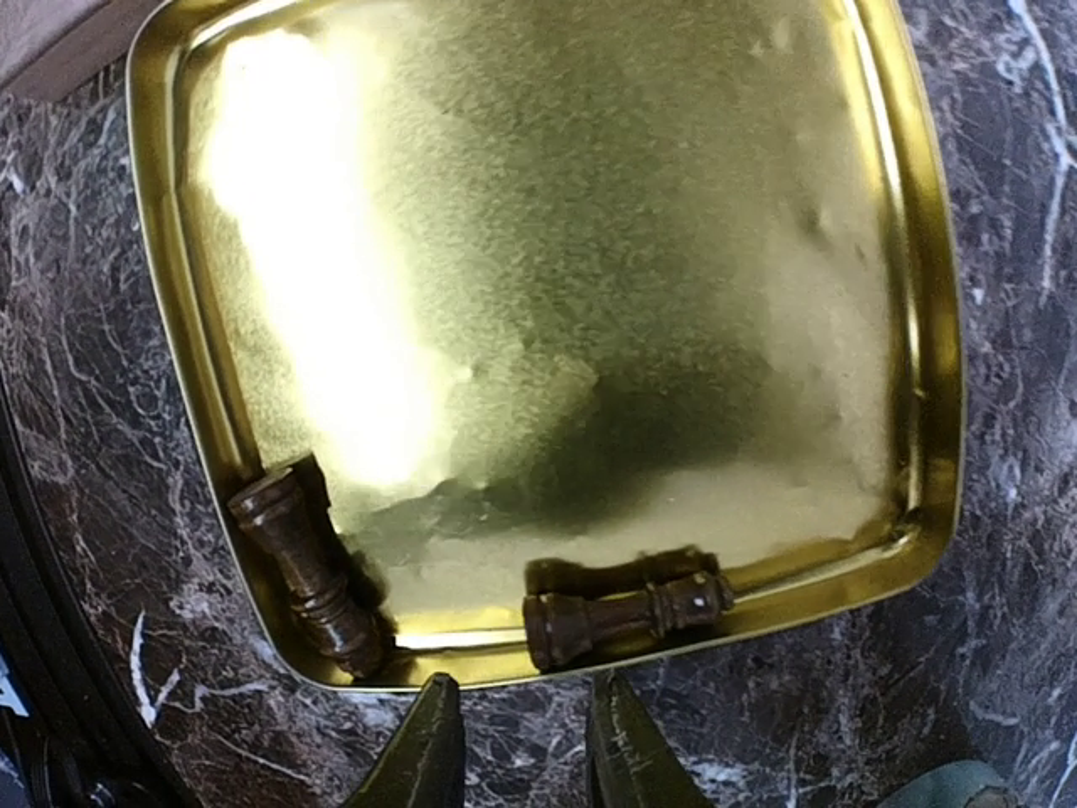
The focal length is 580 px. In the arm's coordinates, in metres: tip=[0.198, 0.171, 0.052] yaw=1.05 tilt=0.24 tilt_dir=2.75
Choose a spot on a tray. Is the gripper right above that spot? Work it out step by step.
Tray: at (584, 278)
Where the gripper would land: (529, 611)
Gap right in the picture ~ 0.011 m
Gap up in the picture ~ 0.072 m
Picture right, in the arm's axes = (cos(yaw), sin(yaw)) = (cos(1.05), sin(1.05)) = (0.498, 0.867)
Picture up, in the arm's axes = (-sin(yaw), cos(yaw)) = (-0.867, 0.498)
Move = gap right * picture right + gap up * picture up = 0.011 * (0.498, 0.867) + 0.072 * (-0.867, 0.498) = (-0.057, 0.045) m
Target = tip + move = (0.198, 0.171) + (-0.057, 0.045) = (0.141, 0.216) m
Distance to move = sqrt((-0.057)**2 + 0.045**2) = 0.073 m
Lined up (within 0.02 m)? 0.073 >= 0.02, so no
